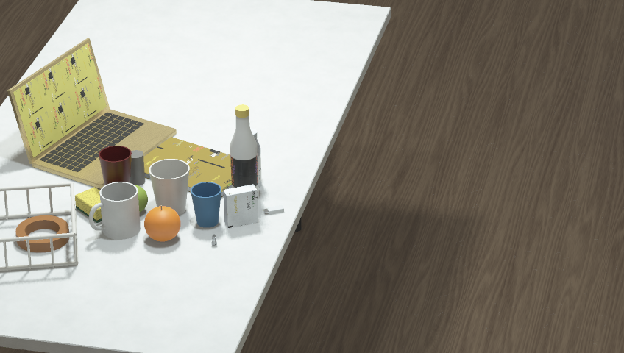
Input: Depth of the box at (240,206) from the viewer? In m, please. Digits only.
Output: 4.65
Input: How far back from the lens is the point at (18,71)? In m, please. Digits only.
Output: 7.00
Input: Compute the norm of the vector from the box at (240,206) to the cup at (206,203). In m, please. Digits only.
Output: 0.08
Input: Depth of the point at (368,31) minus depth of the cup at (206,203)? In m, please. Digits only.
Output: 0.85
Input: Let me know the depth of the point at (225,51). In m, please. Digits only.
Output: 5.40
Input: Along the viewing direction, how far away is the point at (84,101)? In m, please. Digits only.
Output: 5.04
Input: distance from camera to the point at (56,37)? In m, please. Digits only.
Output: 5.48
